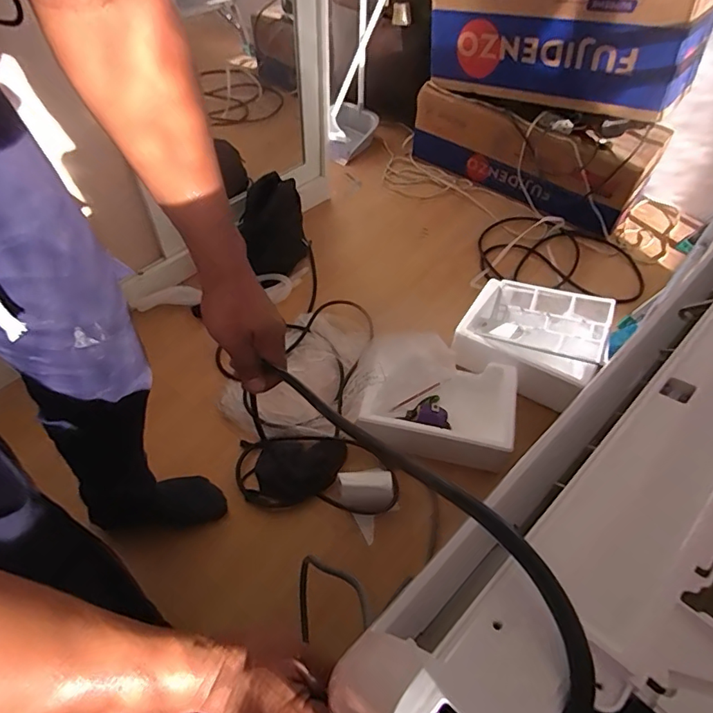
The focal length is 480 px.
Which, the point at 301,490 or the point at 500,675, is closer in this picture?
the point at 500,675

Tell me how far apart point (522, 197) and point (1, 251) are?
5.126 feet

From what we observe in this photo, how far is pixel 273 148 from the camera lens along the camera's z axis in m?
2.059

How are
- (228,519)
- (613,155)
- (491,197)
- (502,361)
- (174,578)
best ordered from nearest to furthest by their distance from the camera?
(174,578)
(228,519)
(502,361)
(613,155)
(491,197)

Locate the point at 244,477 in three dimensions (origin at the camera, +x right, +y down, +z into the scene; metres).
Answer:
(-0.237, 0.260, 1.021)

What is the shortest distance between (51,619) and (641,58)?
166.3cm

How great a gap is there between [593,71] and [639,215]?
0.581m

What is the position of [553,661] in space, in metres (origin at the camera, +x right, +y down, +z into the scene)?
(0.088, 0.136, 0.205)

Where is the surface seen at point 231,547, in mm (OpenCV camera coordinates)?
(-242, 373, 928)

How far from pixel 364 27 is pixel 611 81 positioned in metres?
0.853

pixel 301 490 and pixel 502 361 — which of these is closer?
pixel 301 490

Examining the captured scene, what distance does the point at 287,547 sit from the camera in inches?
37.46

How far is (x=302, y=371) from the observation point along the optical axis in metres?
1.178

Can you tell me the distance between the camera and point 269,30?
2.053 m

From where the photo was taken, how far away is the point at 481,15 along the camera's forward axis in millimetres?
1446

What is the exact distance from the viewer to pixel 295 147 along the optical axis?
2.066 m

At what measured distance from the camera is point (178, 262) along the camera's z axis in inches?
53.43

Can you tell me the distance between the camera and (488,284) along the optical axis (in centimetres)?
128.3

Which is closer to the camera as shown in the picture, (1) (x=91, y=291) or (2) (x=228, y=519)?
(1) (x=91, y=291)

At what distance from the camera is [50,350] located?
1.850 ft

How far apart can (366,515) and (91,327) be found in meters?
0.628

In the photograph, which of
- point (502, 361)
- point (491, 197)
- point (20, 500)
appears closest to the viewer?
point (20, 500)

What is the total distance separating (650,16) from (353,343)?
1.111m
